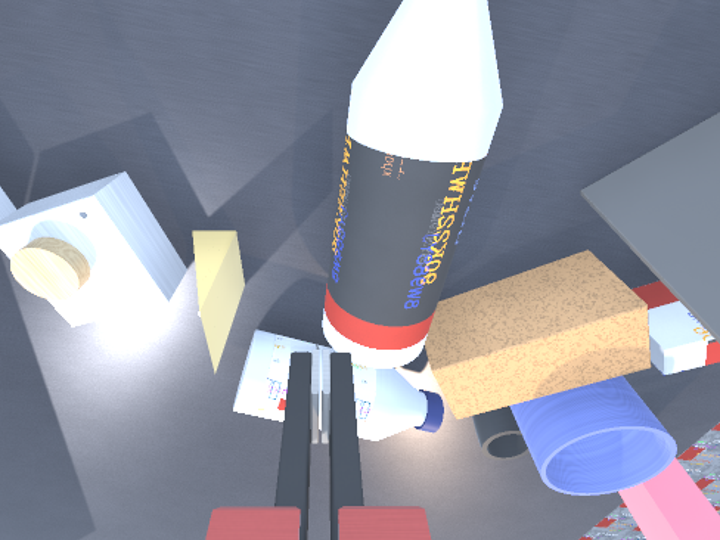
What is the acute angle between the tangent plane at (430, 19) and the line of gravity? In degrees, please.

53 deg.

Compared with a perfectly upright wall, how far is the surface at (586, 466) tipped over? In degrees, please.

0 deg.

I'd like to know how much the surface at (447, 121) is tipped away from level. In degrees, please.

5 deg.

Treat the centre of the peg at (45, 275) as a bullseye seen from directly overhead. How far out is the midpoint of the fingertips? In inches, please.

6.3 inches.

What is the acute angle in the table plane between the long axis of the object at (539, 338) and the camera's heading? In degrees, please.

71 deg.

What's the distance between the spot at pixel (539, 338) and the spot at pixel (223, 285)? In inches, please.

7.3 inches.

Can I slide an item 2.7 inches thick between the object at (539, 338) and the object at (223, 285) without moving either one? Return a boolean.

True

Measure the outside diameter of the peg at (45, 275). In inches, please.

1.4 inches.

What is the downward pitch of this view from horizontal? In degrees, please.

55 deg.

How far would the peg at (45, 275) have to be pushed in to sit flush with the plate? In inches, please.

0.5 inches.

